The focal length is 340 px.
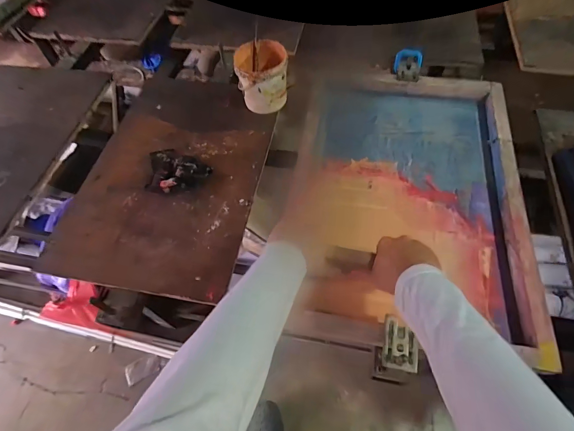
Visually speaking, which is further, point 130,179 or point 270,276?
point 130,179

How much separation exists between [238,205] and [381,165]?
331mm

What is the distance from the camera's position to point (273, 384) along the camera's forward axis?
4.277ft

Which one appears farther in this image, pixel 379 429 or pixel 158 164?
pixel 379 429

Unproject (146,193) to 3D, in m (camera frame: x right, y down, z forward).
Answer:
(-0.312, -0.049, 0.754)

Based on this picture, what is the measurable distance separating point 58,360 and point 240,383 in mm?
1550

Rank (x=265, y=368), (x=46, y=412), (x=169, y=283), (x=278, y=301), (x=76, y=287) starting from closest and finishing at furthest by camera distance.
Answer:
(x=265, y=368), (x=278, y=301), (x=169, y=283), (x=76, y=287), (x=46, y=412)

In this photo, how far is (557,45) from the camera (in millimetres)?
950

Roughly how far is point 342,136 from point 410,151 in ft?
0.535

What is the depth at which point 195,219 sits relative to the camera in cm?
72.1

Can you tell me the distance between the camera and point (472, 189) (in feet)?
2.352

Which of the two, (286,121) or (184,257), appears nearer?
(184,257)

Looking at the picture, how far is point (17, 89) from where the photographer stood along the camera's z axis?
100.5cm

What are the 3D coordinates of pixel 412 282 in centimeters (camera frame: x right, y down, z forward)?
(16.2, 8.7, 43.9)

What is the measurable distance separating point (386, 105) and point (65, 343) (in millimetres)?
1570

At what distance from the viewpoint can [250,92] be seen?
0.832m

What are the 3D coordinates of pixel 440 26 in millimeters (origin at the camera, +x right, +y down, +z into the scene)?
(452, -558, 1001)

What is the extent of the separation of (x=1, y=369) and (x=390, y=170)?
178.4cm

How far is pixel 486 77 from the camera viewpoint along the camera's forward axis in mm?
2189

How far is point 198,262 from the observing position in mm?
667

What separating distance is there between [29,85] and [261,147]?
0.768 meters

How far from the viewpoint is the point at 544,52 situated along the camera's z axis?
0.990 meters

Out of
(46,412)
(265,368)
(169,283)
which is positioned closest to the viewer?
(265,368)
